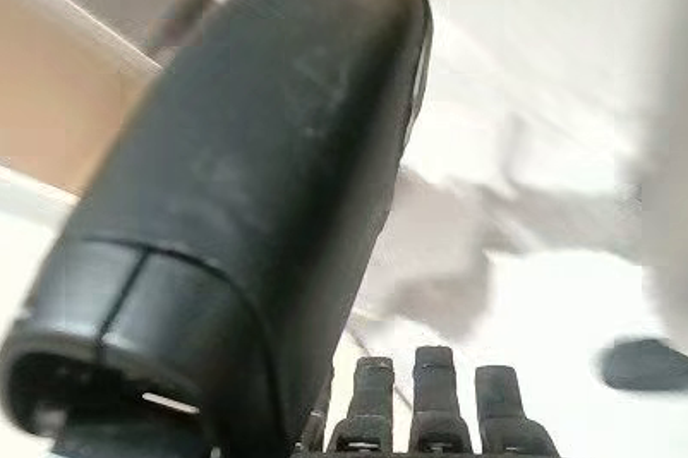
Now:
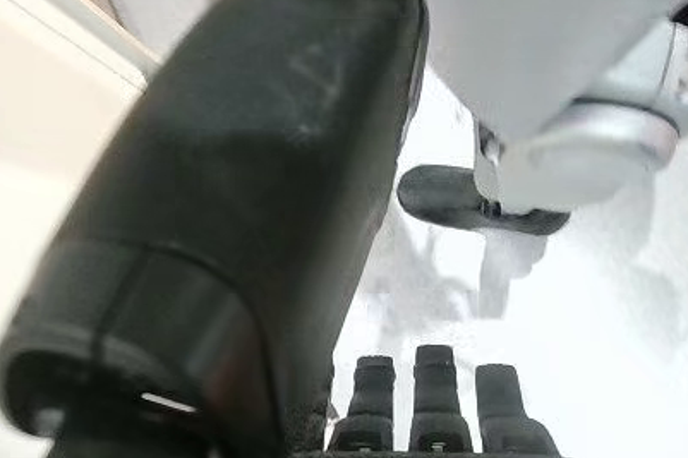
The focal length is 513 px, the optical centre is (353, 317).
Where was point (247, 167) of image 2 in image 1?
on the gripper
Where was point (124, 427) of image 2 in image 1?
on the gripper
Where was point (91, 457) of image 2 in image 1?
on the gripper
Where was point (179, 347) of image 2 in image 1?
on the gripper
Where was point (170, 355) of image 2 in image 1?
on the gripper
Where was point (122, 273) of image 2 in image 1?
on the gripper
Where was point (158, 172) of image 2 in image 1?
on the gripper
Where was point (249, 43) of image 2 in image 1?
on the gripper
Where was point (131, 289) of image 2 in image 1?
on the gripper
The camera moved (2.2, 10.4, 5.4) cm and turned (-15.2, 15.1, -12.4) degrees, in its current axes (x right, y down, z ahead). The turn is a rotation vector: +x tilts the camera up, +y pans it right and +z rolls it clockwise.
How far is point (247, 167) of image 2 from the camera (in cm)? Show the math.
Same point in image 1: it moves with the camera, so can't triangulate
Depth ≈ 5.7 cm
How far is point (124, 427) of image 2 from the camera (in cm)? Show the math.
Same point in image 1: it moves with the camera, so can't triangulate
Depth ≈ 5.5 cm
